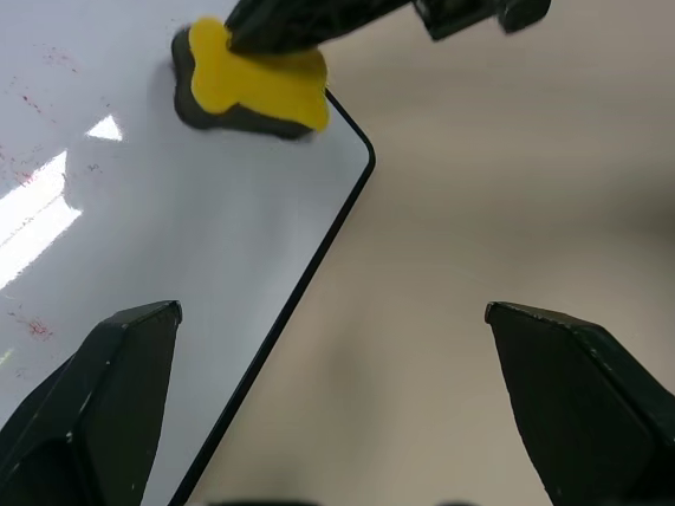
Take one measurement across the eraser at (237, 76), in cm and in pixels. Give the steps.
Physical span ≈ 6.3 cm
Edge pixels: (174, 69), (325, 88)
Span in pixels = √((325 - 174)² + (88 - 69)²) = 152 px
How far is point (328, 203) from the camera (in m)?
0.228
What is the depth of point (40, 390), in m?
0.065
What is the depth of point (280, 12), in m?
0.152
